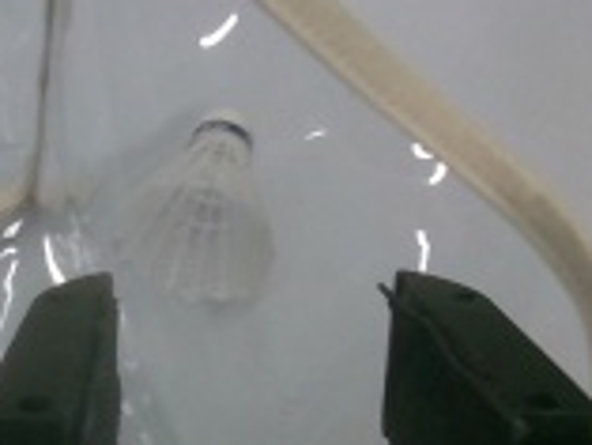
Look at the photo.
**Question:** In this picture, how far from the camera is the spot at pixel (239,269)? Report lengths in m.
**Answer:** Around 0.341 m

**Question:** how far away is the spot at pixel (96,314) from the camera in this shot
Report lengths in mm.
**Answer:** Around 92 mm

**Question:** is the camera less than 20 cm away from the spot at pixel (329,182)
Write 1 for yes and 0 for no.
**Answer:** 0

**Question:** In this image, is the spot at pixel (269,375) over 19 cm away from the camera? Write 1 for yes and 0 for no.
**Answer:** 1

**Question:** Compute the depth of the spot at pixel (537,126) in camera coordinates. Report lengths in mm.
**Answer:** Around 444 mm

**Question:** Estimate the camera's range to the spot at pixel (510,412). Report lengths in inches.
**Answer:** Around 3.0 in

